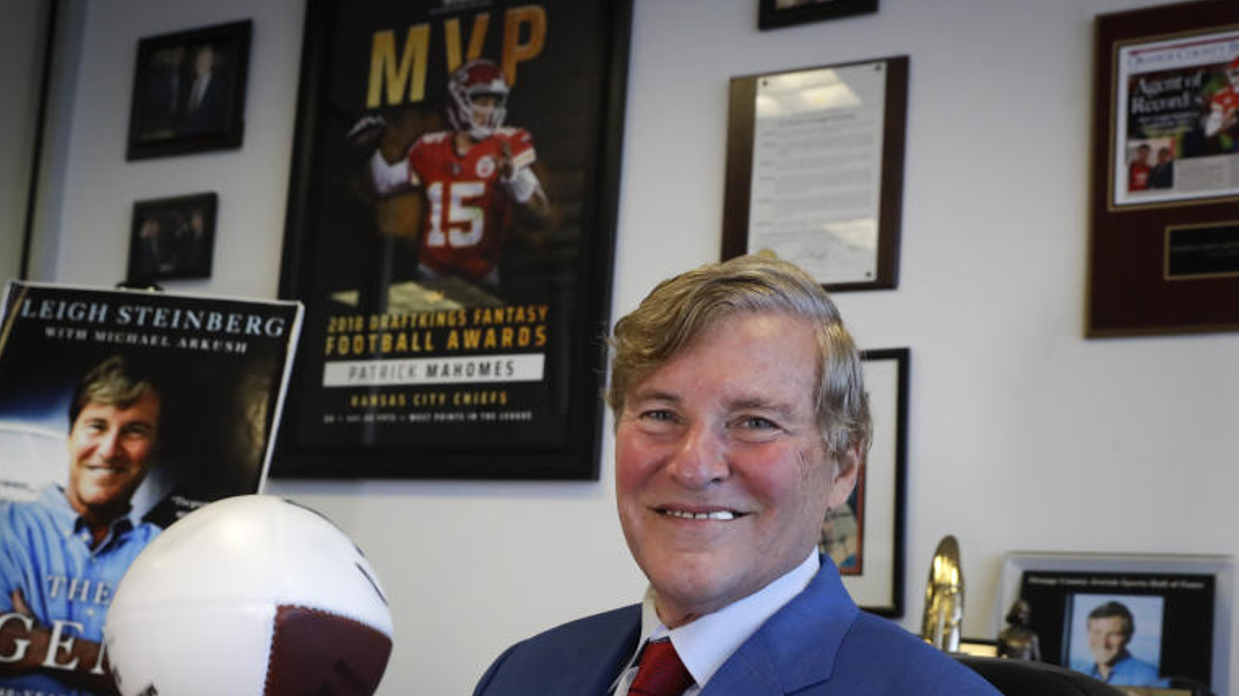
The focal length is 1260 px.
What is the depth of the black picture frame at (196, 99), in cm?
301.6
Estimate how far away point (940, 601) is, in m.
1.886
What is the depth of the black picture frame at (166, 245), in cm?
297.7
